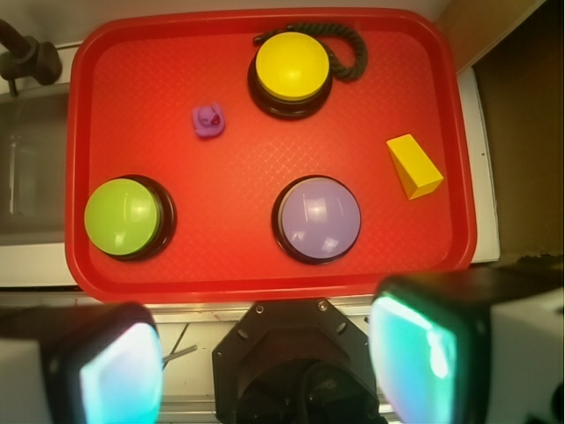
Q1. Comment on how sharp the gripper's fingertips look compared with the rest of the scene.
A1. The gripper's fingertips are blurry, while the rest of the scene is in better focus.

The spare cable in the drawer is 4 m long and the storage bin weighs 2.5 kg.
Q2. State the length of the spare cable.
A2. The spare cable is 4 m long.

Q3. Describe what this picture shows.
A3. A red tray seen from above holds yellow, green and purple round buttons, a small purple object, a yellow block and a loop of dark cord, with gripper fingers at the bottom edge.

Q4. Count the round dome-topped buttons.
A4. There are three round dome-topped buttons.

Q5. Measure the tray located at <266, 278> to the purple button located at <317, 217>, straight line. Answer in mm. Just the number.
A5. 81

